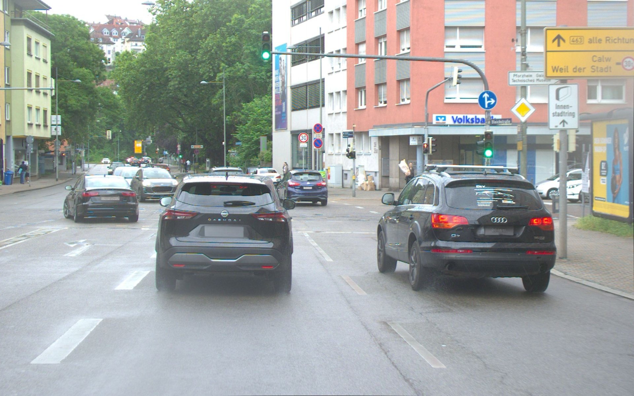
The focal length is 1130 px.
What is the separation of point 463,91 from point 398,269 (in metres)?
43.4

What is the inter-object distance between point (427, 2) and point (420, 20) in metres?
1.00

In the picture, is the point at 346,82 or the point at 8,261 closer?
the point at 8,261

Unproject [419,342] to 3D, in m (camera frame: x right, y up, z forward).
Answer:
(1.02, -1.44, 11.04)

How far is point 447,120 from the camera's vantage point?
59816 mm

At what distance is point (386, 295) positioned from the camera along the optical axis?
15527 millimetres

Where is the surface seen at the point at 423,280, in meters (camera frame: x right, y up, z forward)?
(1.54, -1.22, 16.03)

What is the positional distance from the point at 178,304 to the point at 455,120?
46.9 m

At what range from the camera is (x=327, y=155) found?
70160 millimetres

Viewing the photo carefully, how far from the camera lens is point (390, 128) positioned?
214ft

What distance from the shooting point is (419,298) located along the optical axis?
50.4 feet

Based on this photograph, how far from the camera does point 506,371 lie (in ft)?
30.8

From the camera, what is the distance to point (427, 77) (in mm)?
60625

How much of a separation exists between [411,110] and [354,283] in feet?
151

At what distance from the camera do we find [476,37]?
60900mm

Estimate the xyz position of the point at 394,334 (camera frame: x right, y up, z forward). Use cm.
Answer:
(82, -144, 1166)

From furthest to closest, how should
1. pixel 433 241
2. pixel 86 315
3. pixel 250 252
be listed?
pixel 433 241 > pixel 250 252 > pixel 86 315

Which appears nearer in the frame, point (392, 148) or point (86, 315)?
point (86, 315)

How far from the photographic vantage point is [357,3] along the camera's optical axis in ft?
236

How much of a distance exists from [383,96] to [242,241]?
2111 inches

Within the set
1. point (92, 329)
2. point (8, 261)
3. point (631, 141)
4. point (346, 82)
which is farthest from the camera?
point (346, 82)

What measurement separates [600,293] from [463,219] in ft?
9.52
